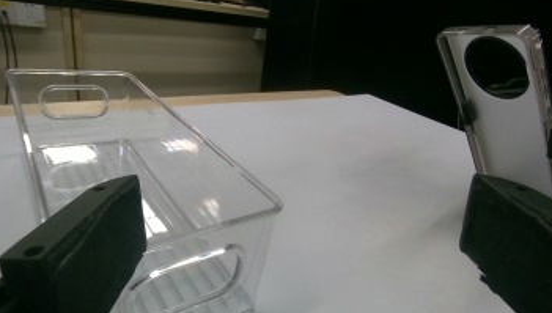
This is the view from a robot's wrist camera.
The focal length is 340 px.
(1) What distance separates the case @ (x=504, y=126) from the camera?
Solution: 277 mm
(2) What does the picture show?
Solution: A robot gripper's two dark fingers are over a white table holding a clear plastic bin on the left and a phone case-like object on the right.
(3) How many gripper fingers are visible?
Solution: Two
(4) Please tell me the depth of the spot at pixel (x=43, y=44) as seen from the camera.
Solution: 1241 mm
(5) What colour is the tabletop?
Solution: White
